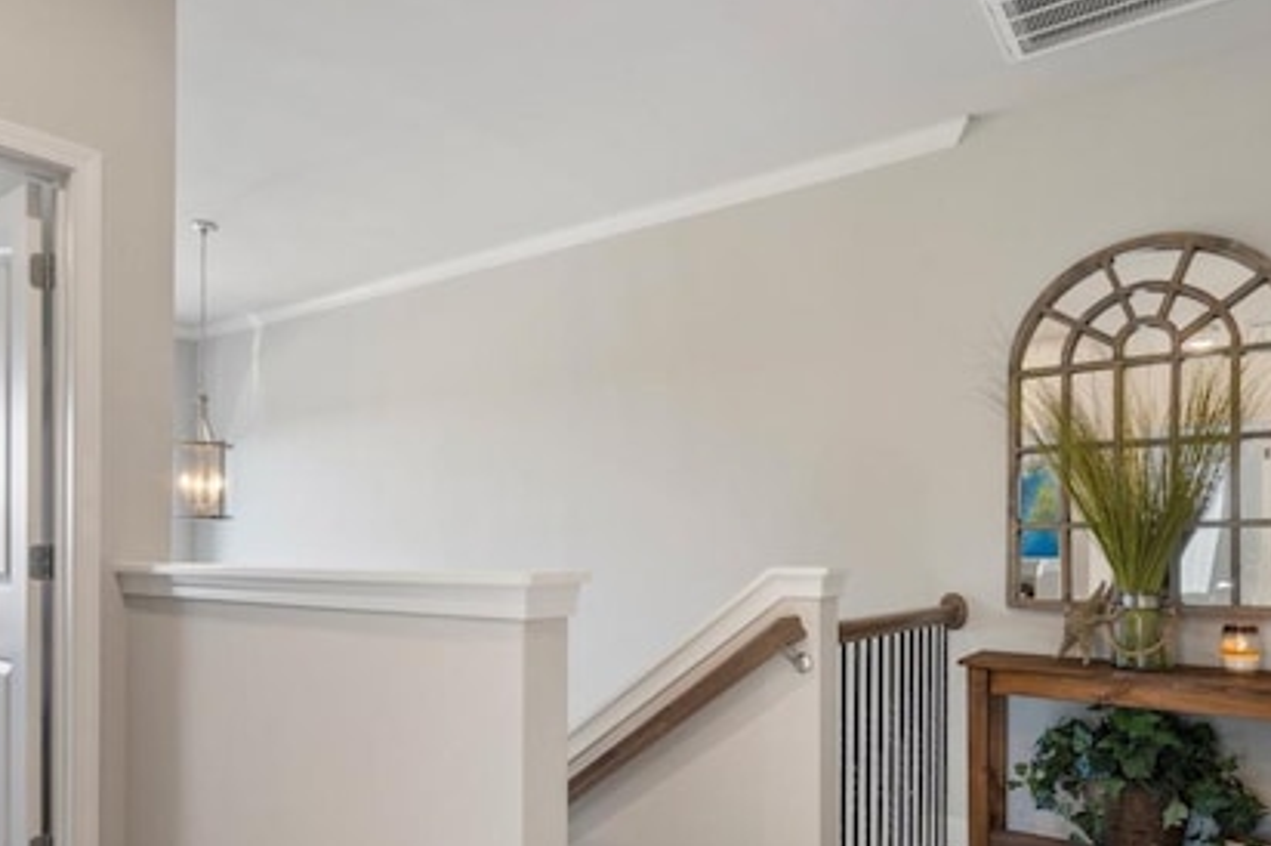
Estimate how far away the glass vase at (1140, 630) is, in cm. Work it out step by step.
Edges: (1140, 593), (1140, 670)
True span ≈ 22.2 cm
Apparent span = 670 − 593 = 77 px
Focal length ≈ 940 px
Depth = focal length × true span ÷ apparent span = 940 × 22.2 ÷ 77 = 271.0 cm
